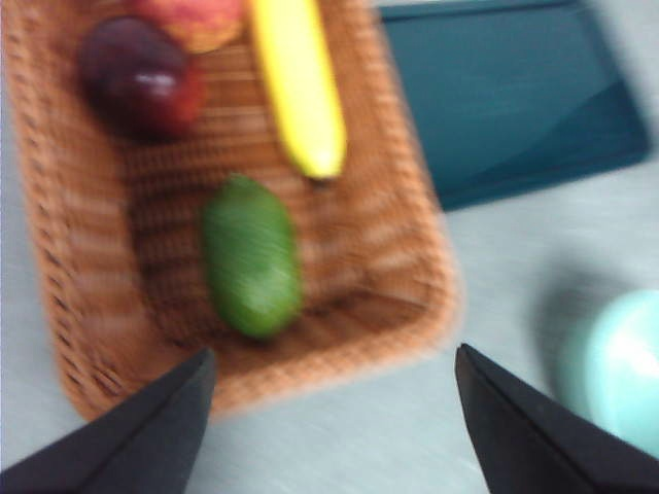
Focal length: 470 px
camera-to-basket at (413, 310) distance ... 10.1 in
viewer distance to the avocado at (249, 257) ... 9.1 in
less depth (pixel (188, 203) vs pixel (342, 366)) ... pixel (342, 366)
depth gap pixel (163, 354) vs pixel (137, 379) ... 1.5 in
